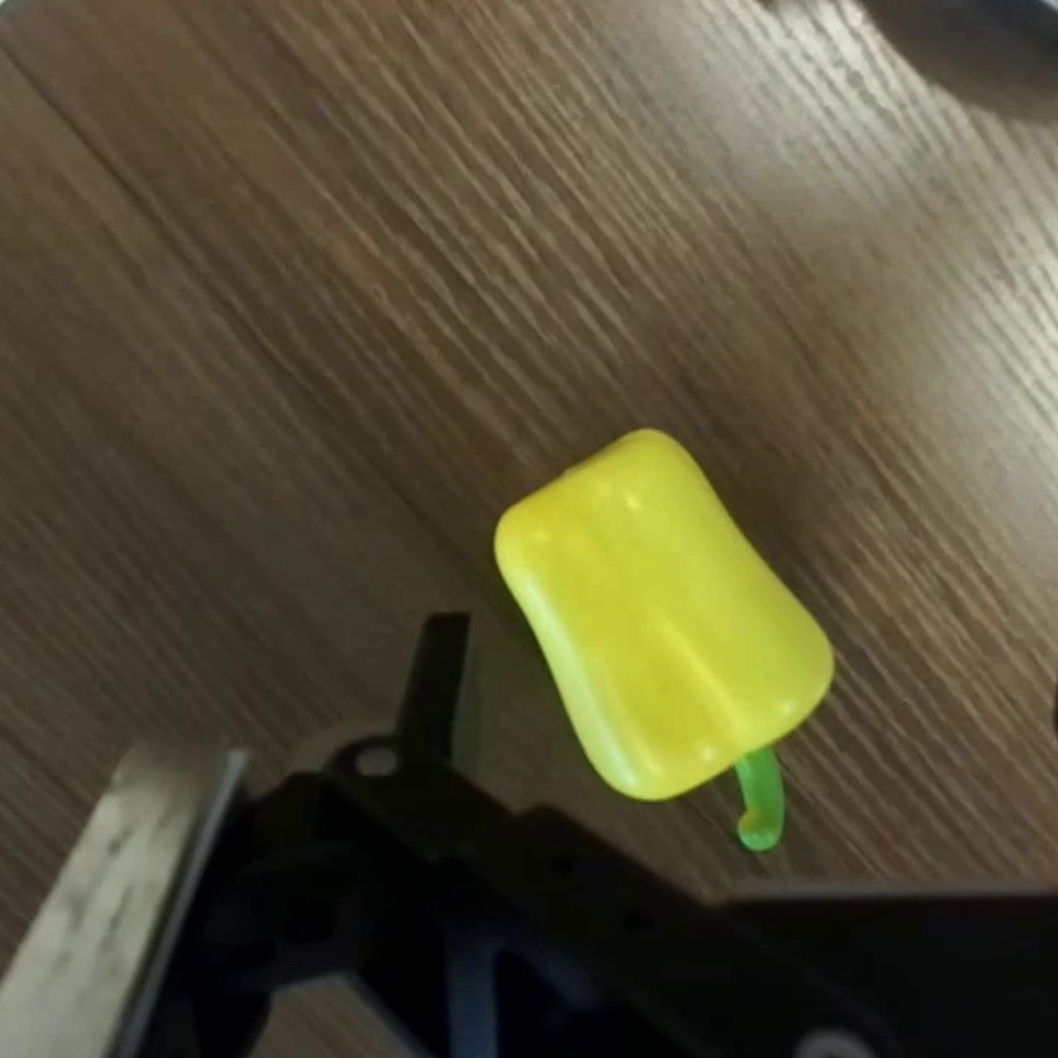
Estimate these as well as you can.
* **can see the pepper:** Yes
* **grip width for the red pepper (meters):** Not visible
